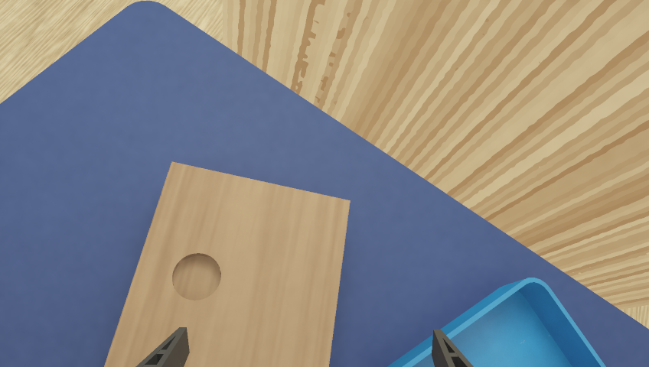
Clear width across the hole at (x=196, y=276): 2.3cm
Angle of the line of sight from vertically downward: 26 degrees
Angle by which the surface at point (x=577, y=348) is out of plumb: 0 degrees
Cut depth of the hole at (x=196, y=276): 0.5cm
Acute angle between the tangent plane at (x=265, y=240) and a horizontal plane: 0 degrees
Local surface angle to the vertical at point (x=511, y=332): 90 degrees
